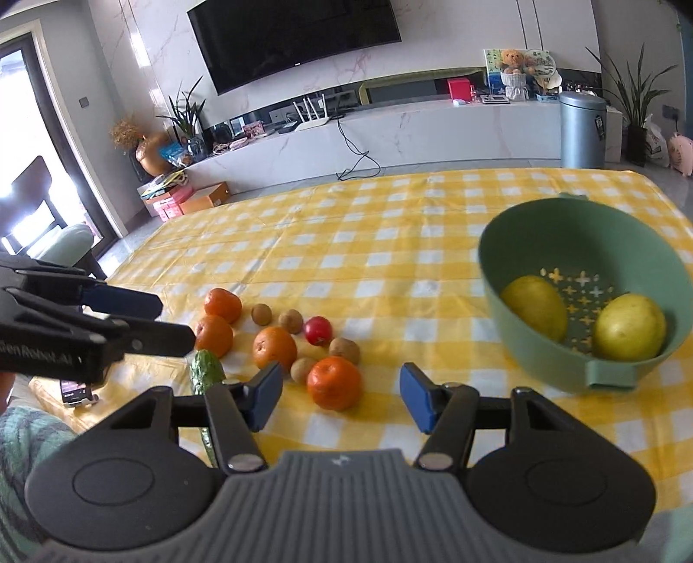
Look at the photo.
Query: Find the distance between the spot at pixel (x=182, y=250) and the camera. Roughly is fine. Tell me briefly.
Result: The spot at pixel (x=182, y=250) lies at roughly 60 cm from the camera.
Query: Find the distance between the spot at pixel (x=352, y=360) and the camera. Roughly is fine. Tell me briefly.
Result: The spot at pixel (x=352, y=360) lies at roughly 28 cm from the camera.
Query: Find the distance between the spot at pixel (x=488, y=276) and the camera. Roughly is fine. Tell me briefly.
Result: The spot at pixel (x=488, y=276) lies at roughly 24 cm from the camera.
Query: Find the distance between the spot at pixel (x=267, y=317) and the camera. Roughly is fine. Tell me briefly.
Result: The spot at pixel (x=267, y=317) lies at roughly 36 cm from the camera.
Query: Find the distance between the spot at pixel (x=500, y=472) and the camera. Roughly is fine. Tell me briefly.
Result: The spot at pixel (x=500, y=472) lies at roughly 5 cm from the camera.
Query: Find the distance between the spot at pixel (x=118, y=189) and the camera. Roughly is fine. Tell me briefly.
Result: The spot at pixel (x=118, y=189) lies at roughly 228 cm from the camera.
